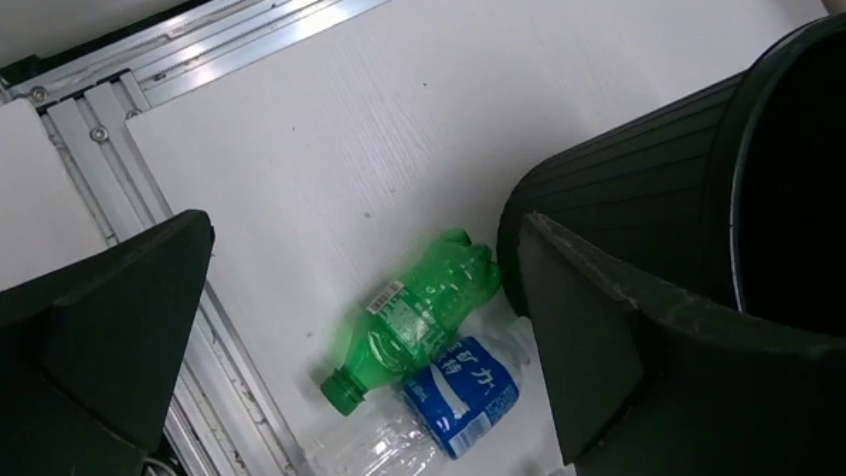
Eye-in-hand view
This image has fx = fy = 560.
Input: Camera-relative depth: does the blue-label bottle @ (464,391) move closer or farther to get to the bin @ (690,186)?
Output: closer
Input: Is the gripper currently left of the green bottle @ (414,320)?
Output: yes
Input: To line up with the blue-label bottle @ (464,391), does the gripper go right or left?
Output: right
